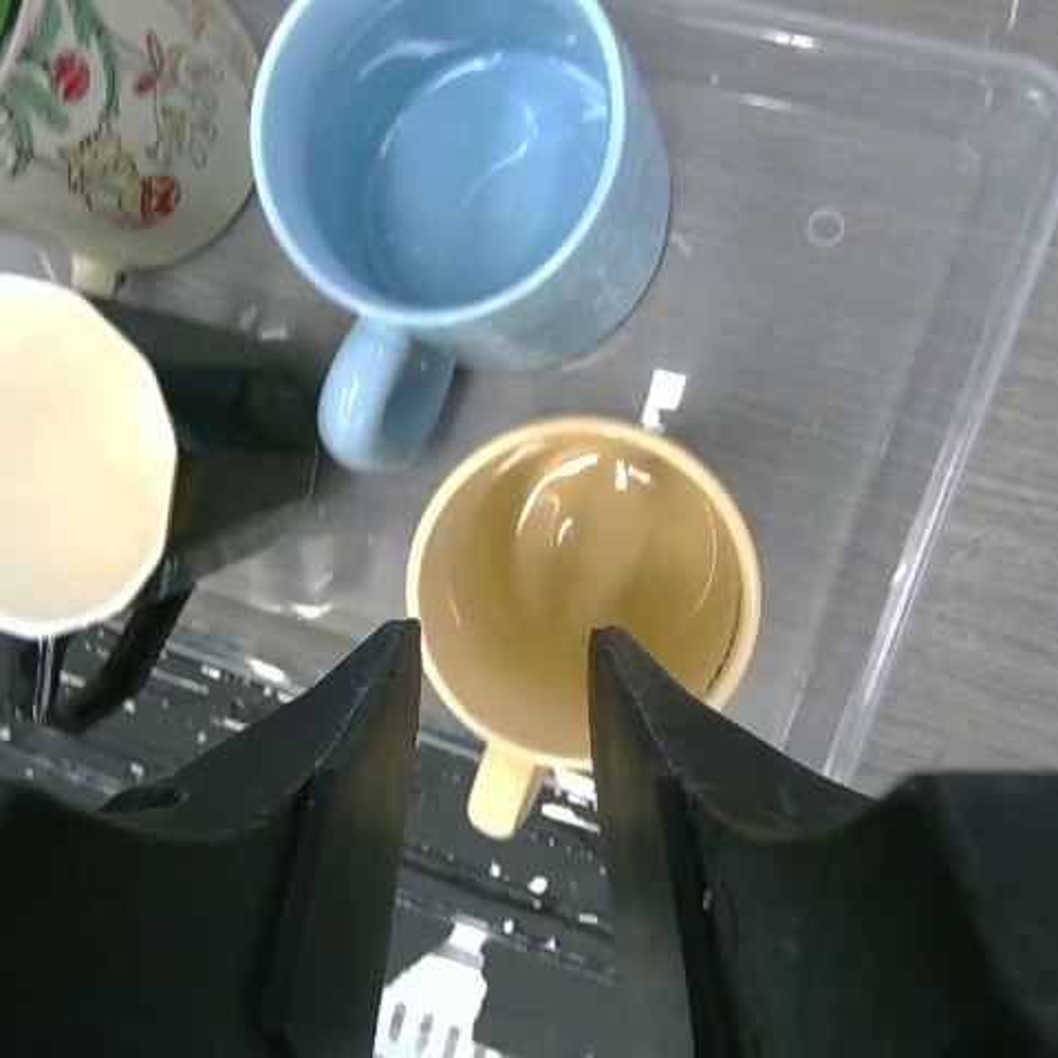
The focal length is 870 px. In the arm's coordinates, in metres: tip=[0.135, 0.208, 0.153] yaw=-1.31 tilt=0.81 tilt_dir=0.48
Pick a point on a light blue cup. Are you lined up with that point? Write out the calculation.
Light blue cup: at (463, 166)
Where the gripper would land if it went straight down: (601, 557)
Gap right in the image: about -0.045 m
Gap up in the image: about 0.125 m
Image right, in the arm's axes = (cos(yaw), sin(yaw)) = (cos(-1.31), sin(-1.31)) = (0.258, -0.966)
Image up, in the arm's axes = (-sin(yaw), cos(yaw)) = (0.966, 0.258)
Move = gap right * image right + gap up * image up = -0.045 * (0.258, -0.966) + 0.125 * (0.966, 0.258) = (0.109, 0.076) m
Goal = tip + move = (0.135, 0.208) + (0.109, 0.076) = (0.244, 0.284) m
Length of the move = sqrt(0.109^2 + 0.076^2) = 0.133 m
Lined up (within 0.02 m)? 0.133 >= 0.02, so no
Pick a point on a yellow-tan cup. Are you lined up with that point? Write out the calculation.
Yellow-tan cup: at (583, 565)
Where the gripper would land if it went straight down: (601, 557)
Gap right in the image: about -0.006 m
Gap up in the image: about -0.003 m
Image right, in the arm's axes = (cos(yaw), sin(yaw)) = (cos(-1.31), sin(-1.31)) = (0.258, -0.966)
Image up, in the arm's axes = (-sin(yaw), cos(yaw)) = (0.966, 0.258)
Move = gap right * image right + gap up * image up = -0.006 * (0.258, -0.966) + (-0.003) * (0.966, 0.258) = (-0.004, 0.005) m
Goal = tip + move = (0.135, 0.208) + (-0.004, 0.005) = (0.131, 0.213) m
Length of the move = sqrt((-0.004)^2 + 0.005^2) = 0.006 m
Lined up (within 0.02 m)? 0.006 < 0.02, so yes
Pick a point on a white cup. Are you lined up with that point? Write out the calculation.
White cup: at (20, 452)
Where the gripper would land if it went straight down: (601, 557)
Gap right in the image: about -0.140 m
Gap up in the image: about 0.033 m
Image right, in the arm's axes = (cos(yaw), sin(yaw)) = (cos(-1.31), sin(-1.31)) = (0.258, -0.966)
Image up, in the arm's axes = (-sin(yaw), cos(yaw)) = (0.966, 0.258)
Move = gap right * image right + gap up * image up = -0.140 * (0.258, -0.966) + 0.033 * (0.966, 0.258) = (-0.004, 0.144) m
Goal = tip + move = (0.135, 0.208) + (-0.004, 0.144) = (0.131, 0.352) m
Length of the move = sqrt((-0.004)^2 + 0.144^2) = 0.144 m
Lined up (within 0.02 m)? 0.144 >= 0.02, so no
